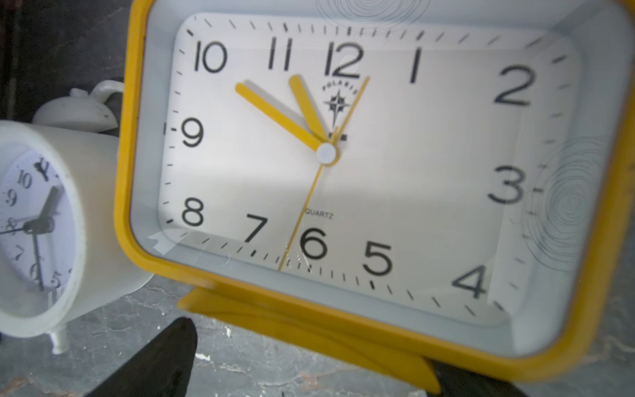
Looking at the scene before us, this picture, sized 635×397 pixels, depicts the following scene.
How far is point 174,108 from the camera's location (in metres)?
0.095

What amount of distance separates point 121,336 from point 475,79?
0.694 feet

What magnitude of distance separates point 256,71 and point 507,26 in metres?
0.083

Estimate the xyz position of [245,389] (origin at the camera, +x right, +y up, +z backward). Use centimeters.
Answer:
(-3.9, -9.5, -12.5)

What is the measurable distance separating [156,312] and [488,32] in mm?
191

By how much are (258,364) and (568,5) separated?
0.174 meters

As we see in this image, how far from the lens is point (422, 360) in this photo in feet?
0.221

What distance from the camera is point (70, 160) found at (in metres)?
0.088

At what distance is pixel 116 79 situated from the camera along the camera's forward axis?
0.124 m

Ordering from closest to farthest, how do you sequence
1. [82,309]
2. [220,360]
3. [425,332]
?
[425,332] < [82,309] < [220,360]

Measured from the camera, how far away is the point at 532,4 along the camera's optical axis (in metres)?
0.069

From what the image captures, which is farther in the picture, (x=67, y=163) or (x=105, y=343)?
(x=105, y=343)

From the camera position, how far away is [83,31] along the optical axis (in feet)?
0.410

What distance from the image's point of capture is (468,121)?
80 millimetres

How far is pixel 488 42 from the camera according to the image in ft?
0.250

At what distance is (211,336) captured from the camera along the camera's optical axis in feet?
0.412

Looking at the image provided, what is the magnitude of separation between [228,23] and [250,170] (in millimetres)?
54

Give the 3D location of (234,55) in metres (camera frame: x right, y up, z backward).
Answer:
(-0.033, 0.053, -0.090)

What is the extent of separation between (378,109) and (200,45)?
74 millimetres

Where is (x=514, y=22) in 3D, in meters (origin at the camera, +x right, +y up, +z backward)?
(0.059, 0.049, -0.073)

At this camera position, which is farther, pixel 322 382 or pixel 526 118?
pixel 322 382

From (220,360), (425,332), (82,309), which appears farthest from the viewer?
(220,360)

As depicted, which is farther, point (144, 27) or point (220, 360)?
point (220, 360)
